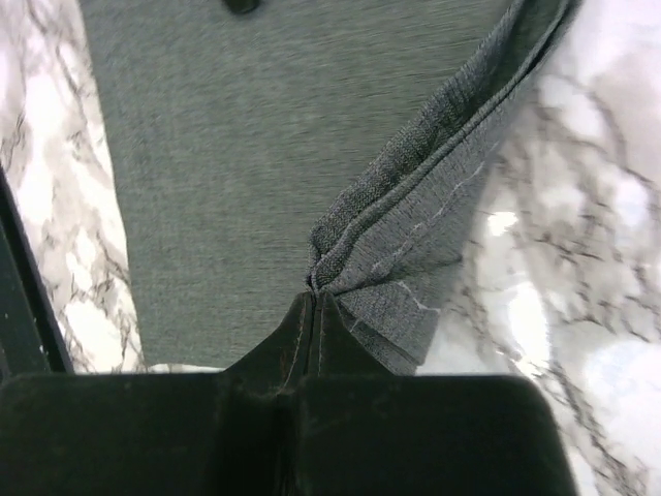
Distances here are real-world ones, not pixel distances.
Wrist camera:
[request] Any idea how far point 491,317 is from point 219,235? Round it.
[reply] 15cm
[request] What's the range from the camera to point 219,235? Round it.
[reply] 23cm
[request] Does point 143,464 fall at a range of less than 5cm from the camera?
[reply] yes
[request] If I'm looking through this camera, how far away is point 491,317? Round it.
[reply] 20cm
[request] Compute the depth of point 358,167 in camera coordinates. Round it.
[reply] 20cm
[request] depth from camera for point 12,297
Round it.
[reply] 29cm
